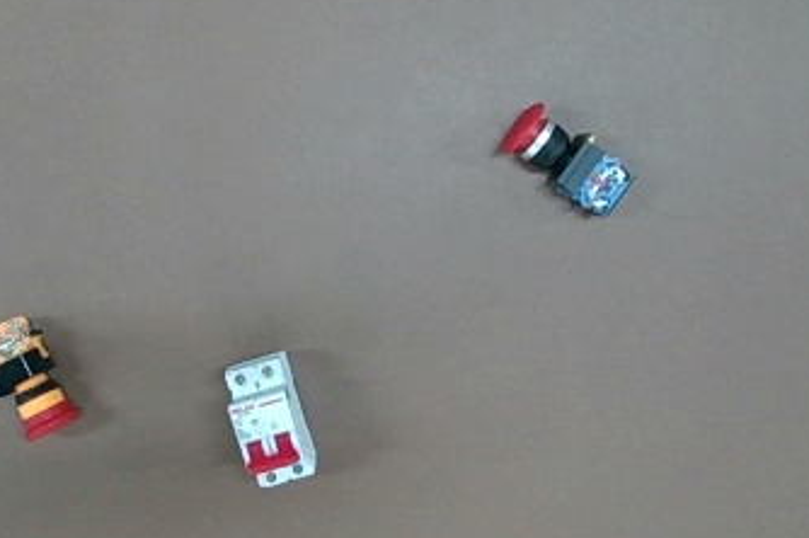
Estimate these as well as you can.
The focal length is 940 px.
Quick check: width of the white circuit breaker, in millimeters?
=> 40 millimetres
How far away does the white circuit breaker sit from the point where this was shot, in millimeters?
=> 558 millimetres
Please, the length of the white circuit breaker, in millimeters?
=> 77 millimetres
